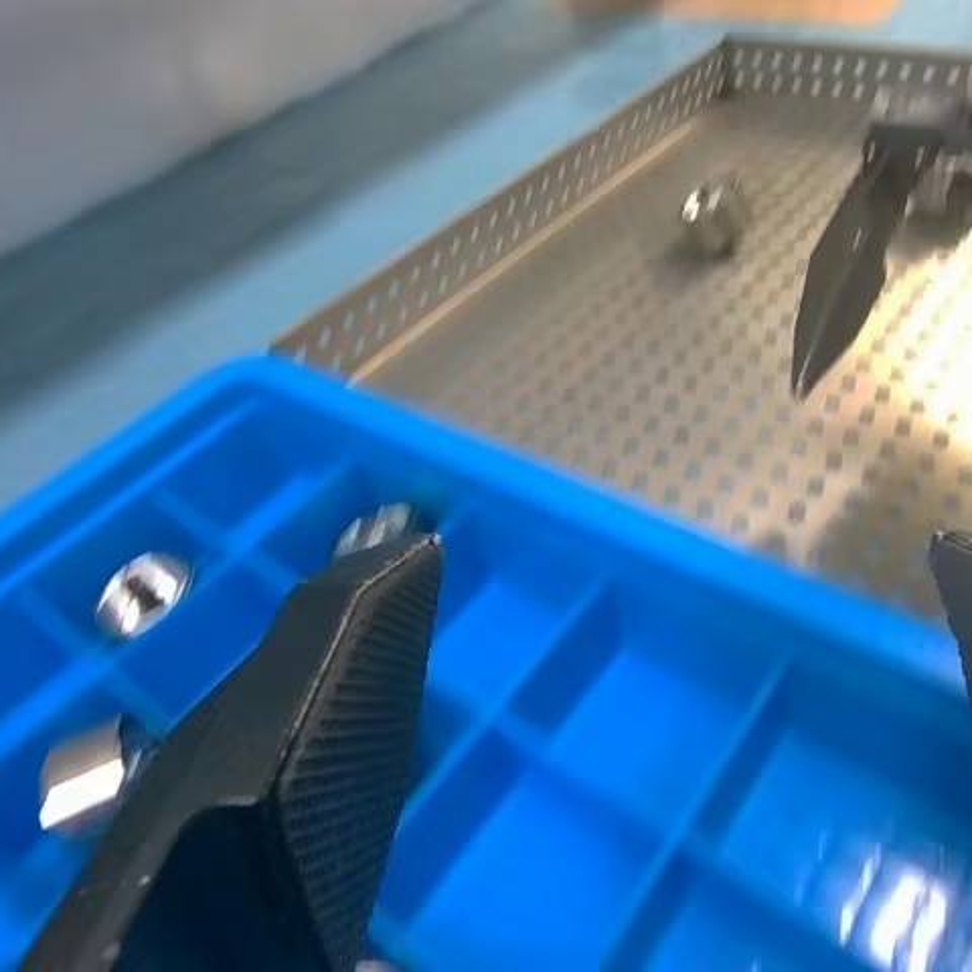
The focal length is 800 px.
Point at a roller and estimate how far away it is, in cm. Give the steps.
Location: (711, 217)
Endpoints: (703, 185), (726, 256)
Apparent span = sqrt((726 - 703)^2 + (256 - 185)^2) = 75 px
True span: about 3.8 cm
Distance from the camera = focal length * true span / apparent span = 800 * 3.8 / 75 = 40.5 cm
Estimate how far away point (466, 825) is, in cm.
20.6
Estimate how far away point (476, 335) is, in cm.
40.4
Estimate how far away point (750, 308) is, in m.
0.38
